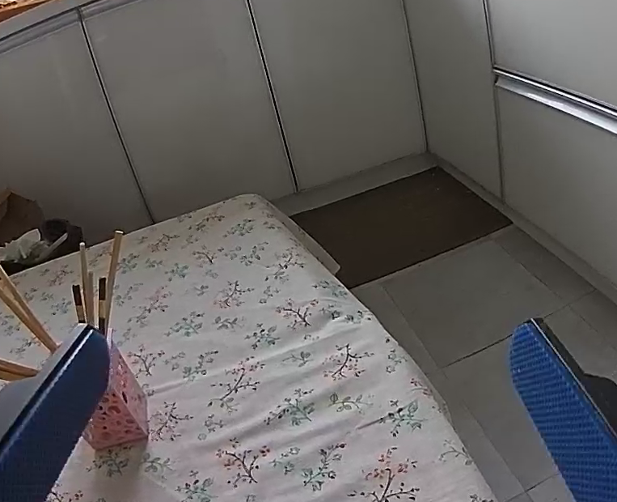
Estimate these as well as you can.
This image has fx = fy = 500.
Which has the larger depth value, the surface at 346,459 or the surface at 455,263?
=> surface at 455,263
I'm trying to figure out if the surface at 382,439 or the surface at 311,28 is closer to the camera. Which?
=> surface at 382,439
Work out how far the surface at 68,112 is from the surface at 38,236. (in cm)
=> 34.0
Compute the norm of the vector from the surface at 500,204 to the surface at 455,263. (in cm)
=> 20.0
Estimate the real-world distance between the surface at 346,459 and the surface at 382,439. (in cm)
=> 3.6
Which one is more distant from the lens: the surface at 68,112 or the surface at 38,236?
=> surface at 68,112
What's the camera's distance to the surface at 500,204? (in cm)
=> 113.7
